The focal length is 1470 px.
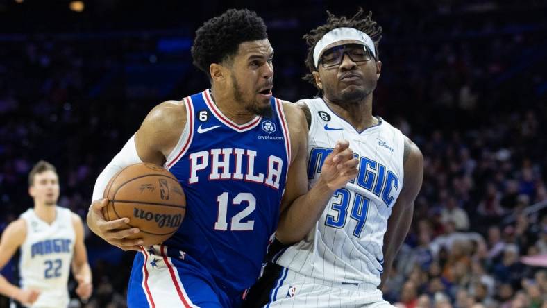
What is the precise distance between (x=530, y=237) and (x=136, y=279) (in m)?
13.3

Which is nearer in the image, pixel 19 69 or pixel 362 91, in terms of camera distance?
pixel 362 91

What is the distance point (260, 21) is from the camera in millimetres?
7109

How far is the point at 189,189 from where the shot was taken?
22.0 ft

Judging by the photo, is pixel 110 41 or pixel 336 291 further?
pixel 110 41

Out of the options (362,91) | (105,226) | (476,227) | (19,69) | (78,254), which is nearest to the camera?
(105,226)

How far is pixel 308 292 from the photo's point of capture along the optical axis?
7.11m

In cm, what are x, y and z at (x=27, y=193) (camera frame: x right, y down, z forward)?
(-450, 73, 2694)

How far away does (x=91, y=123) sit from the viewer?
3133 cm

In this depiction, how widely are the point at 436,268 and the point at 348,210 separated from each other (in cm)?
1200

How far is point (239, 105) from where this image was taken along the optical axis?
6.91 metres

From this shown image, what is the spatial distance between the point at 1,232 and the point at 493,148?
913 centimetres

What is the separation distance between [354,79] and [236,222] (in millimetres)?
1282

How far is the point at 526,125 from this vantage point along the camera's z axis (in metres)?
27.0

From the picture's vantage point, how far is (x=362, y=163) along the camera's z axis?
750cm

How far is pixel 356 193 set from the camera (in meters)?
7.39

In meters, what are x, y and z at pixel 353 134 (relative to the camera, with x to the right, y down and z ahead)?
(0.42, -0.10, 7.72)

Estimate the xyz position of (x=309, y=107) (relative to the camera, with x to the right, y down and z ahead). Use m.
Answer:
(0.19, -0.24, 7.80)

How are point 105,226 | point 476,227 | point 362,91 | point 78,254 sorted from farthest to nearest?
point 476,227 → point 78,254 → point 362,91 → point 105,226

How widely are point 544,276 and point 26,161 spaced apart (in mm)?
15575

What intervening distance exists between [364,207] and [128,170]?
1391 mm

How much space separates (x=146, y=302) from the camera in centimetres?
657

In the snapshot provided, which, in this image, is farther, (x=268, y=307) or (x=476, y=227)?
(x=476, y=227)
